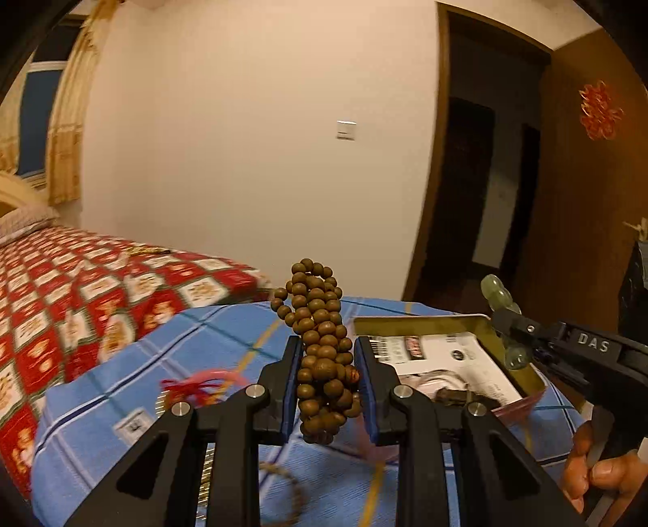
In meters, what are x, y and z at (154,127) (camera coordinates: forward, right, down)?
(1.199, -1.214, -1.075)

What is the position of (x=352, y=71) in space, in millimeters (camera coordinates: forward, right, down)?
(951, 130, -1074)

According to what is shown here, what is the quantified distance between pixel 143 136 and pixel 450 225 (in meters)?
3.139

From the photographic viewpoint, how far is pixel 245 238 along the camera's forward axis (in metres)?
1.411

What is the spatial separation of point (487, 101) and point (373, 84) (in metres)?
2.218

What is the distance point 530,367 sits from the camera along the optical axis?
19.5cm

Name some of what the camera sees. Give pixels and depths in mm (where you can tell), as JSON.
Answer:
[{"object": "blue plaid cloth", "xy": [122, 389]}, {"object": "open pink box", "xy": [523, 399], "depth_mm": 157}]

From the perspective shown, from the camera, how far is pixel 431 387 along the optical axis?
0.235 m

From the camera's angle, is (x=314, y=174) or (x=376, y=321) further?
(x=314, y=174)

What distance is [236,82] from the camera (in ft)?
3.436

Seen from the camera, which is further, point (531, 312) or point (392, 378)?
point (531, 312)

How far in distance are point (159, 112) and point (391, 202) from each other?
1.690 meters

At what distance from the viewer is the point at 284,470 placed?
145mm

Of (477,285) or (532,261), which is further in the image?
(477,285)

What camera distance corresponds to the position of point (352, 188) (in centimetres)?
120.4

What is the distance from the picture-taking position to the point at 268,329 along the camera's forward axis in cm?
29.4

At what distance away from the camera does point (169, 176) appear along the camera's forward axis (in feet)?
4.367

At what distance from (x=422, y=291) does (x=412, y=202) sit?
1052 millimetres
